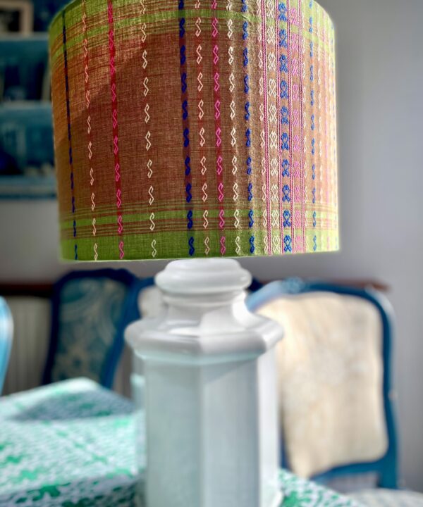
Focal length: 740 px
What's the depth of the blue wooden chair frame located at x=386, y=320 in this frame?
=> approximately 1.96 meters
